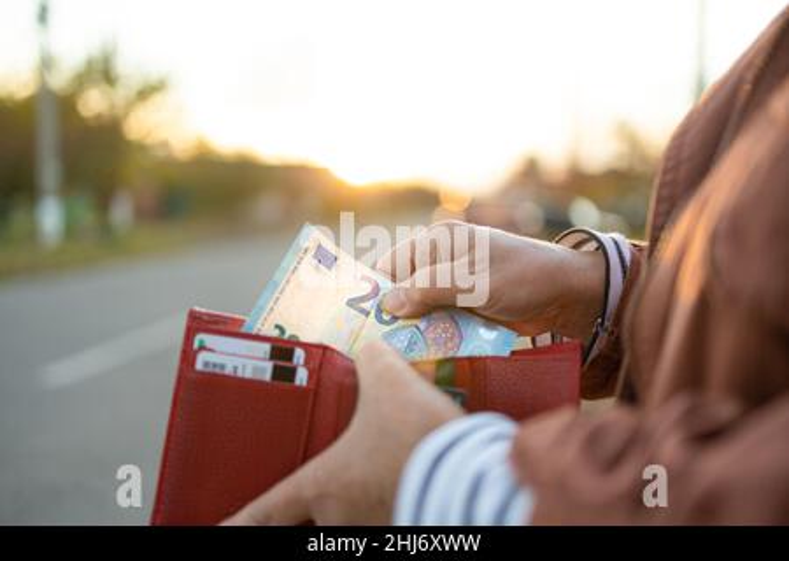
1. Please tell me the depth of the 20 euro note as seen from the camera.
The camera sees the 20 euro note at a depth of 72.3 cm.
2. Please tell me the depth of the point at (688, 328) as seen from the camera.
The camera sees the point at (688, 328) at a depth of 49.2 cm.
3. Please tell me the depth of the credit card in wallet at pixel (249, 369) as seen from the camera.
The camera sees the credit card in wallet at pixel (249, 369) at a depth of 62.0 cm.
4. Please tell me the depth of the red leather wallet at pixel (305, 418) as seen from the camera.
The camera sees the red leather wallet at pixel (305, 418) at a depth of 61.0 cm.
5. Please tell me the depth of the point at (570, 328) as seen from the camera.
The camera sees the point at (570, 328) at a depth of 77.2 cm.
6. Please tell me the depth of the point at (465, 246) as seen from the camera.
The camera sees the point at (465, 246) at a depth of 73.1 cm.
